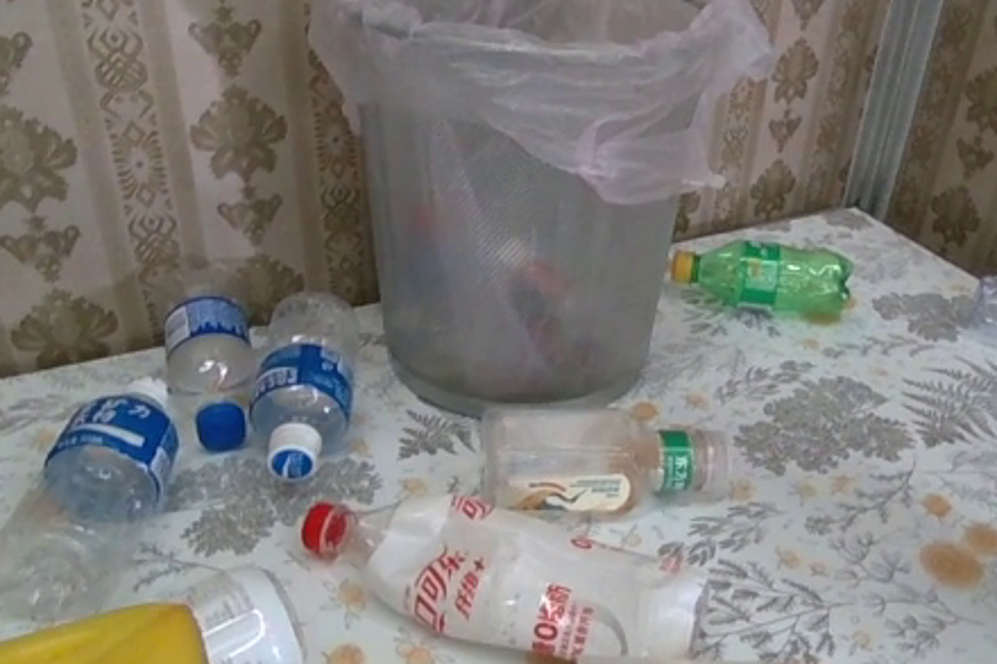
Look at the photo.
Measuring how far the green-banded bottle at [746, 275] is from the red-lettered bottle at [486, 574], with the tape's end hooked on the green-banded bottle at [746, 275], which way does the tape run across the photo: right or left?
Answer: Left.
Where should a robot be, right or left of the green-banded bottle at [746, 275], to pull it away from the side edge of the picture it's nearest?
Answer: Left.
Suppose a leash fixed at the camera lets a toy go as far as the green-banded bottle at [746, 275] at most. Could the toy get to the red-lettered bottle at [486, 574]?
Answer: Yes.
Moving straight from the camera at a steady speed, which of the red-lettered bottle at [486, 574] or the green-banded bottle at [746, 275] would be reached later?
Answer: The green-banded bottle.
